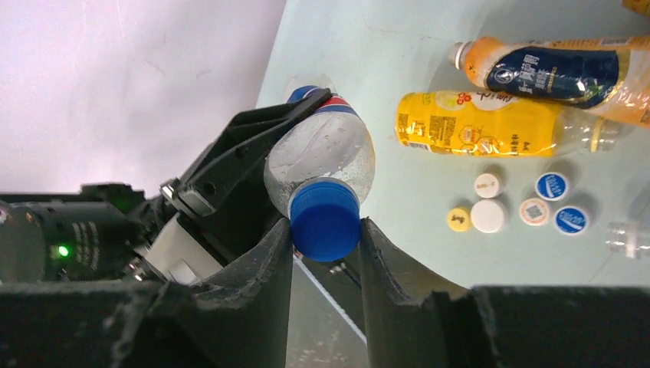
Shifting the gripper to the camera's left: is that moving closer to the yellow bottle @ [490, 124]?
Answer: No.
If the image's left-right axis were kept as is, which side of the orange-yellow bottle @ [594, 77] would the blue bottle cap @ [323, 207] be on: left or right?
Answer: Left.
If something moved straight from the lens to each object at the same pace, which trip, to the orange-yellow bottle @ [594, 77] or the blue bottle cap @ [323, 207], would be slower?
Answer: The orange-yellow bottle.
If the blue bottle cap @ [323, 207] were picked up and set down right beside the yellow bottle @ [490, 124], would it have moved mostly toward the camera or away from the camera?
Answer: Away from the camera.
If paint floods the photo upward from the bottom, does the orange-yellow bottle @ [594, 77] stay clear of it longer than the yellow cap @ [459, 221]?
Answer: Yes.
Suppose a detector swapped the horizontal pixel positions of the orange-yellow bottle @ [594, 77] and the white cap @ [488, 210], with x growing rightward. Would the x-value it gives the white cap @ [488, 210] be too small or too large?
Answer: Too large.
